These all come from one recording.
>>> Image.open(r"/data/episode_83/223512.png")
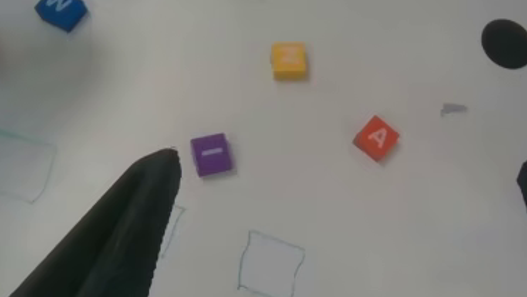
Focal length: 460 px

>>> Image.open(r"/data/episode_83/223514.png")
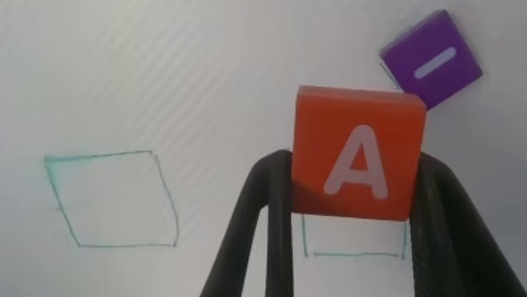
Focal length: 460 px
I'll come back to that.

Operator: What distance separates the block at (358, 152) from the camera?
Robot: 107 mm, roughly.
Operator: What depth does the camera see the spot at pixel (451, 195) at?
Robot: It's roughly 99 mm from the lens.
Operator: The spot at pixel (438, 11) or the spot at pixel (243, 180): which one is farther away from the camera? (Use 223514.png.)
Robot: It would be the spot at pixel (243, 180).
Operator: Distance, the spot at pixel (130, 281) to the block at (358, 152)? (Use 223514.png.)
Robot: Estimated: 181 mm.
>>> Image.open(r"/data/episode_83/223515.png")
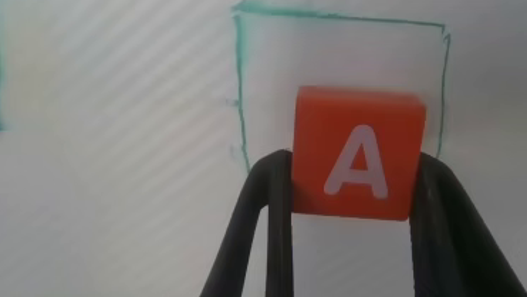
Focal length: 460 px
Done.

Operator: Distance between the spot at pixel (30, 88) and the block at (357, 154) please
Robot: Straight line: 96 mm.
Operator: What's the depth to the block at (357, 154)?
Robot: I'd say 106 mm.
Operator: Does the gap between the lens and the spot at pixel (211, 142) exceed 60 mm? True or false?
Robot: true
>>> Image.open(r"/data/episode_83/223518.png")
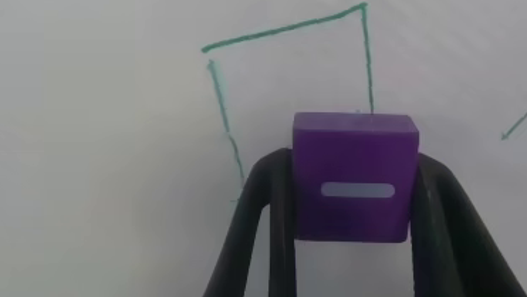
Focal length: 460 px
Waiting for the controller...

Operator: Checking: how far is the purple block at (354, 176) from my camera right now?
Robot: Estimated at 108 mm.
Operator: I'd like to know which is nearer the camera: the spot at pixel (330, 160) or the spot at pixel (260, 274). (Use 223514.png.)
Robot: The spot at pixel (330, 160).
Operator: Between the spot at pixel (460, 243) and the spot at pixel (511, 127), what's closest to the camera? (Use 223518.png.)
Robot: The spot at pixel (460, 243) is in front.
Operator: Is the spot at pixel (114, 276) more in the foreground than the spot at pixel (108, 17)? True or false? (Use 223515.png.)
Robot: false
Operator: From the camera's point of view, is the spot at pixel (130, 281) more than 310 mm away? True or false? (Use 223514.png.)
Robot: false
